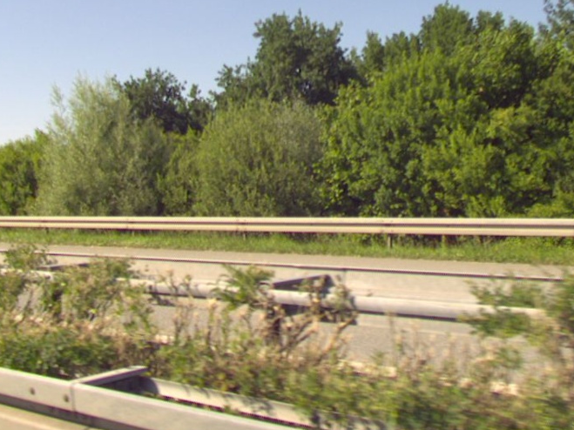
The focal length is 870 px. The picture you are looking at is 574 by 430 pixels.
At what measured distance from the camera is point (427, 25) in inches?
2026

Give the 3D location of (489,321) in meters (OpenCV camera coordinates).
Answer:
(0.87, 0.45, 3.81)

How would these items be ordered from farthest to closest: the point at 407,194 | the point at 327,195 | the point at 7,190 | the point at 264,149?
the point at 7,190
the point at 264,149
the point at 327,195
the point at 407,194

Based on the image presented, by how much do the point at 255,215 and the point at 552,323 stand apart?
19.5 meters

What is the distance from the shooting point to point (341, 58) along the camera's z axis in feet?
135

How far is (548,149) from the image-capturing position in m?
19.9

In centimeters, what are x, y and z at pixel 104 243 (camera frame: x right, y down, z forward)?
(-492, 72, 2317)

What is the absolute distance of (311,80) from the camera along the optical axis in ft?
127

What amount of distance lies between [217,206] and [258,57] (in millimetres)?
21589

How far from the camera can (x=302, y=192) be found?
23228 mm

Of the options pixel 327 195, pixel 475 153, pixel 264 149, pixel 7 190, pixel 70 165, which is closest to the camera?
pixel 475 153

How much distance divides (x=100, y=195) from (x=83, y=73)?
4064 mm

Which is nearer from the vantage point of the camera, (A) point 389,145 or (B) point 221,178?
(A) point 389,145

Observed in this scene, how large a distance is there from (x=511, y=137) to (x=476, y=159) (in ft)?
3.18

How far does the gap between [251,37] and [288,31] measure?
3187mm

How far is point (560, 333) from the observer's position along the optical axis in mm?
3579

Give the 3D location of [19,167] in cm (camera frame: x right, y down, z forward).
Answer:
(-1071, -186, 3413)

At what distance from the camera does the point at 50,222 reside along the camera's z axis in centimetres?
2512

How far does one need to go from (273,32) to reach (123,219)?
1753 centimetres

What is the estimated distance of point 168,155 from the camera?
28138mm

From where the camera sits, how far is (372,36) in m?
51.5

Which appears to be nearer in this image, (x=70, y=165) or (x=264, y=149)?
(x=264, y=149)
